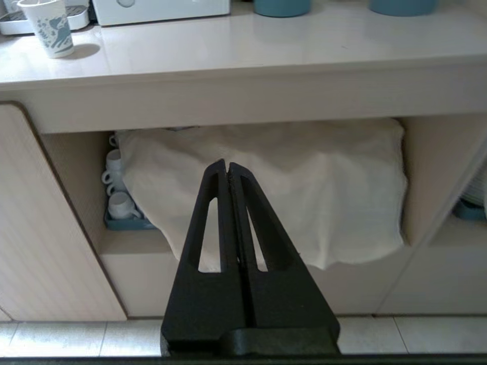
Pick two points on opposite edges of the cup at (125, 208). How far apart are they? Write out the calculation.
Actual size ≈ 7.3 cm
Opposite edges: (125, 192), (125, 219)
Size in pixels = 219 − 192 = 27 px
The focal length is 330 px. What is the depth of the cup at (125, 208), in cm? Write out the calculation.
Depth = focal length × actual size / size in pixels = 330 × 7.3 / 27 = 89.2 cm
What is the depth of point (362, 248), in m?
0.83
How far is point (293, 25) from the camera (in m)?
0.63
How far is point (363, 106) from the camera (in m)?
0.55
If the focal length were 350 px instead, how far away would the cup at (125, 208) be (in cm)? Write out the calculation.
Depth = focal length × actual size / size in pixels = 350 × 7.3 / 27 = 94.6 cm
